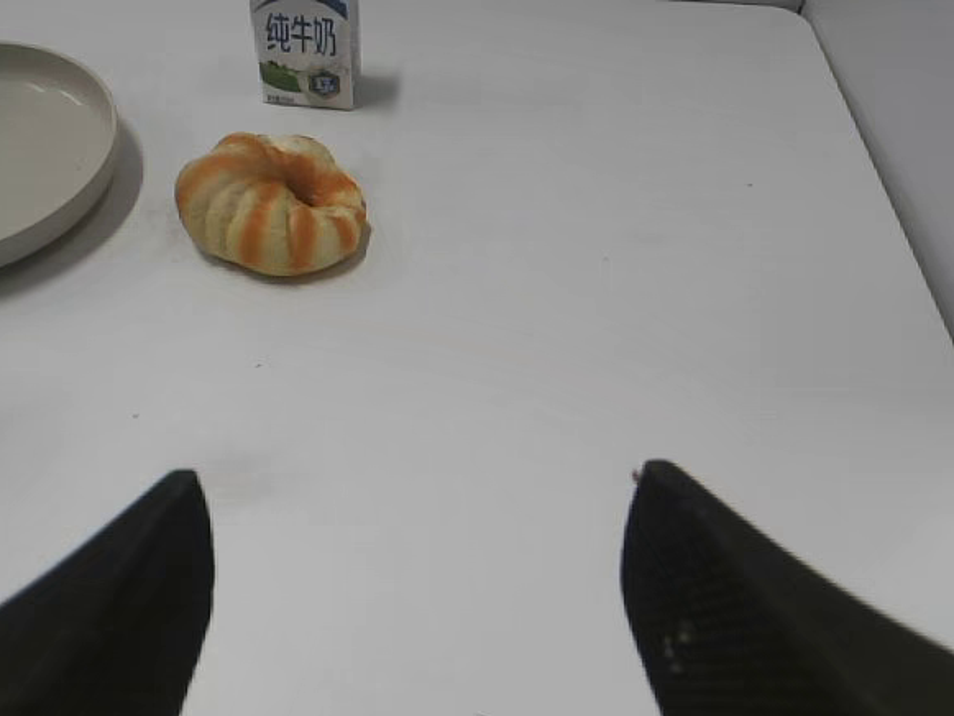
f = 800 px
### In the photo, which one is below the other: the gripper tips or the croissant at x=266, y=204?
The gripper tips

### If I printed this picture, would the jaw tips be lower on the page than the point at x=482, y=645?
No

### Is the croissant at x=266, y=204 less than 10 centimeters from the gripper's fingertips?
No

